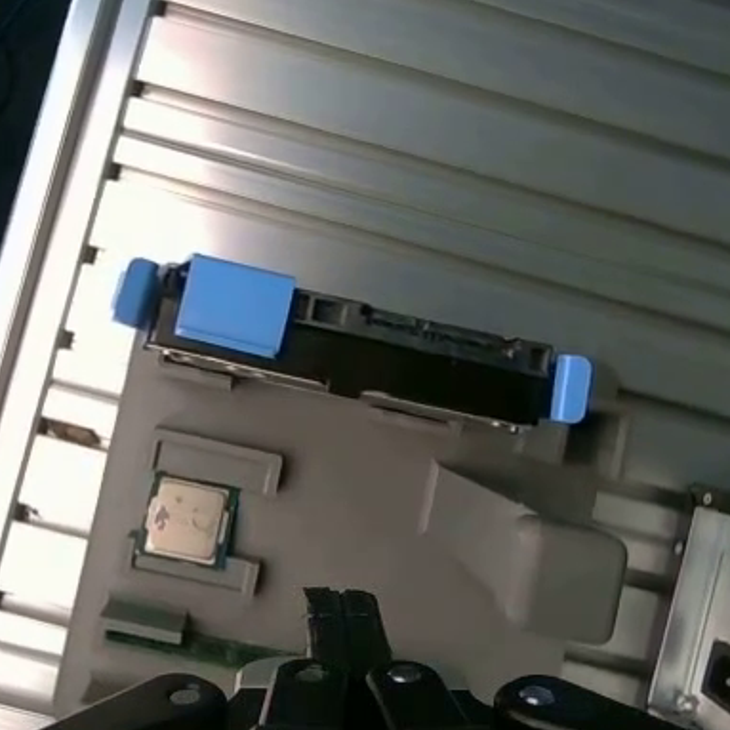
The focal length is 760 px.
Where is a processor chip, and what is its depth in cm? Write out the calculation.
Location: (187, 525)
Endpoints: (147, 512), (229, 529)
Size in the image = √((229 - 147)² + (529 - 512)²) = 84 px
Real size ≈ 3.6 cm
Distance from the camera = focal length · real size / size in the image = 760 · 3.6 / 84 = 32.6 cm
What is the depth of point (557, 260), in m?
0.350
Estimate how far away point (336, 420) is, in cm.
33.6
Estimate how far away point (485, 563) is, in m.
0.235
